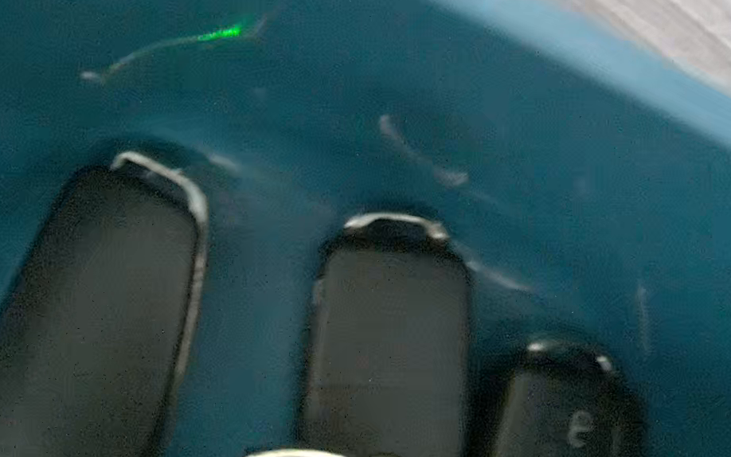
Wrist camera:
**What depth would a depth sensor at the camera report for the spot at 321,427?**
About 93 millimeters

**How far from the spot at 64,301 is the spot at 482,437?**
About 81 millimeters

**Looking at this photo, is the spot at 223,248 farther from the camera than the spot at 88,421? Yes or no?**
Yes

**Distance of the spot at 482,437 from camera < 200 millimeters? Yes or no?**
Yes

**Could you estimate how far the spot at 380,417 is from the camera?**
About 96 millimeters

**Is the gap between the camera and the spot at 89,437 smaller than 200 millimeters? Yes or no?**
Yes

**At what distance from the camera does the spot at 64,301 appear?**
About 84 millimeters

